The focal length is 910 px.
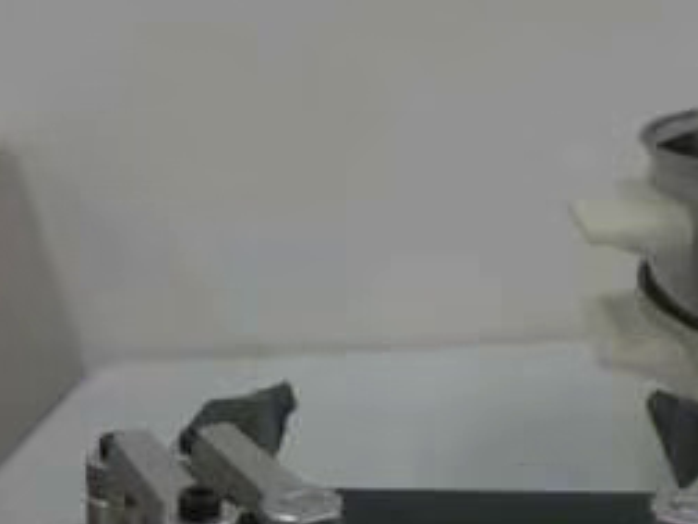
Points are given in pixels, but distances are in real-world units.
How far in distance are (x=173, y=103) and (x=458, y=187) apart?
0.243 metres

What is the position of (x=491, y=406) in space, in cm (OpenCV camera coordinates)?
(10.6, 10.4, 67.2)

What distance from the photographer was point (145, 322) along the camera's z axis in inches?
32.13

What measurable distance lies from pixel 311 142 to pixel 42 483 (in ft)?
1.040

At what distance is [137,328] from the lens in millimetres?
818

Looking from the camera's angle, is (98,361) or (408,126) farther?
(98,361)

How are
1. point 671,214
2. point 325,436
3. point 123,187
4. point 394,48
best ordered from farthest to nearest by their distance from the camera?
point 123,187, point 394,48, point 325,436, point 671,214

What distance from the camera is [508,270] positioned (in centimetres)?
75.7

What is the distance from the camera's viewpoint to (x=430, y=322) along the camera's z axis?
780 mm

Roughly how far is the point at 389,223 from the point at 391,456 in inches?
8.31

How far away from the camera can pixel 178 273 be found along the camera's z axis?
0.798 m

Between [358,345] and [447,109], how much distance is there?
0.216 meters

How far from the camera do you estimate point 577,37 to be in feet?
2.275

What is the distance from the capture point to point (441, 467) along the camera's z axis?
601mm

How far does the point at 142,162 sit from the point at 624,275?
16.20 inches

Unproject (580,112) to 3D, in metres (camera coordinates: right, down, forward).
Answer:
(0.186, -0.120, 0.710)

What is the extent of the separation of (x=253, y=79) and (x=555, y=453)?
14.68 inches

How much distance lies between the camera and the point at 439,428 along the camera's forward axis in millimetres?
652

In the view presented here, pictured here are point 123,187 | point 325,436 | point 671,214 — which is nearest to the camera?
point 671,214

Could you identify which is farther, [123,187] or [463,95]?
[123,187]

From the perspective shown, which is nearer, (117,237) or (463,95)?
(463,95)

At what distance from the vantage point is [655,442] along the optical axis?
59.4 centimetres

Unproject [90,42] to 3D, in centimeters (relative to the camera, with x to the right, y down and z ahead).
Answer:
(-20.8, -17.8, 74.9)
